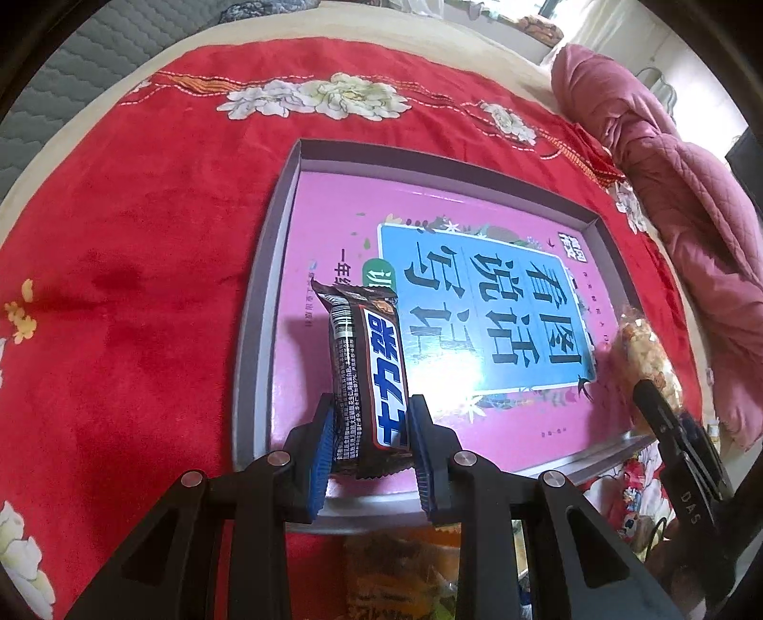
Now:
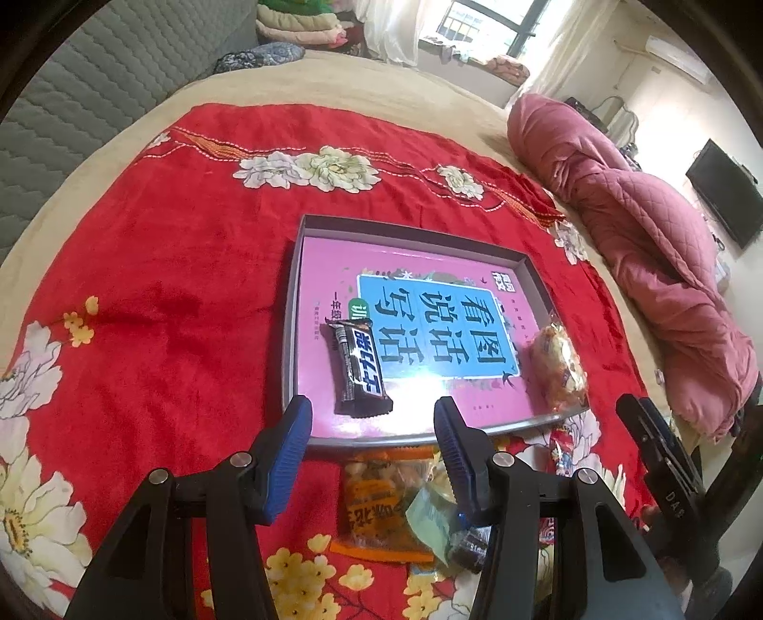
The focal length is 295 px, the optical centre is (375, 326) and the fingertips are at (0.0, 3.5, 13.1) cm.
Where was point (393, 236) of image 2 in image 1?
[431, 172]
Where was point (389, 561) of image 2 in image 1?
out of view
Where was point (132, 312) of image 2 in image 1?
[69, 294]
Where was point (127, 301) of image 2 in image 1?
[65, 280]
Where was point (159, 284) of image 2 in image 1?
[94, 253]
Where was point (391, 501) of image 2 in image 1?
[414, 610]
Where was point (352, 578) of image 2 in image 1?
out of view
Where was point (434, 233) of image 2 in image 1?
[487, 172]
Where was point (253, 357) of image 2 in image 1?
[212, 353]
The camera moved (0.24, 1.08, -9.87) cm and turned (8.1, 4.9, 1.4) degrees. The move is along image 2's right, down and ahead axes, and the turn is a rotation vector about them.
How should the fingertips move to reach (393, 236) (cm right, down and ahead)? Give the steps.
Same point in image 1: (431, 172)
Lens distortion: too large to triangulate
Depth ≈ 32.3 cm
Right of the camera ≈ 2.1 cm
Down from the camera ≈ -10.3 cm
Offset = (right, down, depth) - fingertips = (2.1, -10.3, 32.3) - (0.0, 3.5, 13.1) = (2.1, -13.8, 19.2) cm
Between the fingers? no
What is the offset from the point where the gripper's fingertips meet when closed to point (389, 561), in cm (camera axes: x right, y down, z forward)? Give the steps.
Same point in image 1: out of view, so can't triangulate
Depth ≈ 16.1 cm
Right of the camera ≈ 1.0 cm
Down from the camera ≈ 16.8 cm
Offset = (right, down, depth) - fingertips = (1.0, 16.8, 16.1) - (0.0, 3.5, 13.1) = (1.0, 13.3, 3.0) cm
Between the fingers? no
